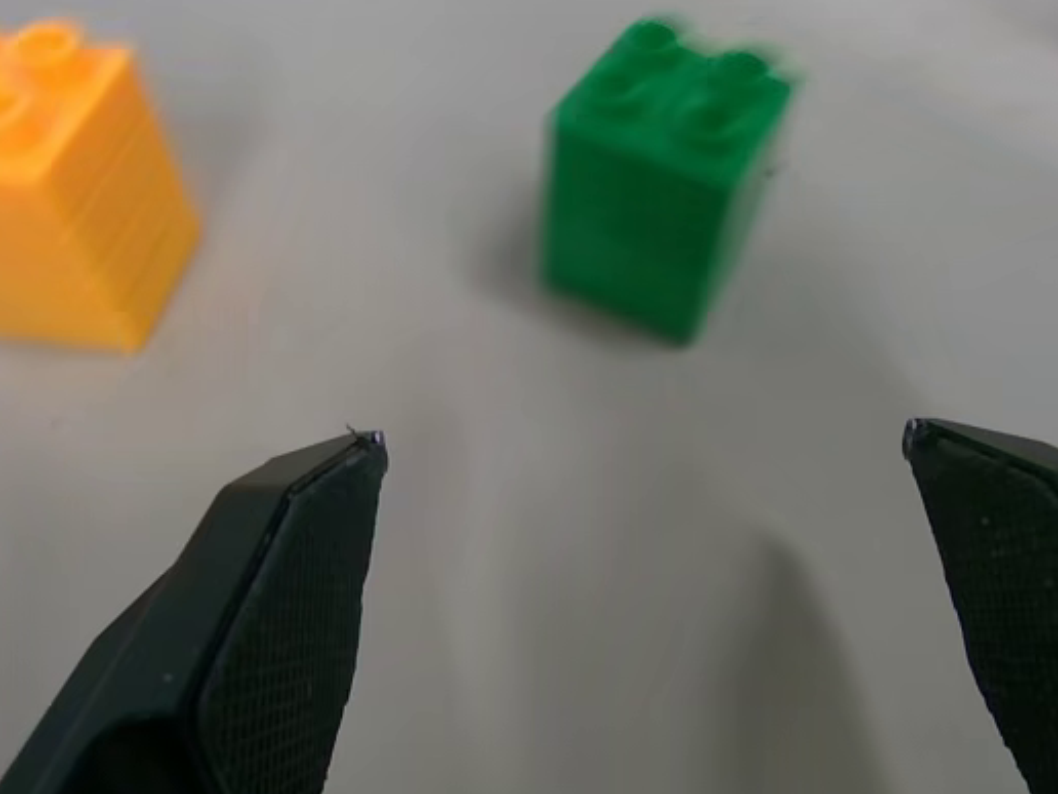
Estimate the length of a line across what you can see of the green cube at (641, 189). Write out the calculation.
True size ≈ 4.8 cm
Opposite edges: (591, 306), (703, 48)
Size in the image = sqrt((703 - 591)^2 + (306 - 48)^2) = 281 px
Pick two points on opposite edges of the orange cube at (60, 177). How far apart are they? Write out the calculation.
True size ≈ 5.2 cm
Opposite edges: (60, 21), (60, 343)
Size in the image = 343 - 21 = 322 px
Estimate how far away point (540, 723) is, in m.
0.110
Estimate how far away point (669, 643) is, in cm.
11.8
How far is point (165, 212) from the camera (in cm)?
14.5
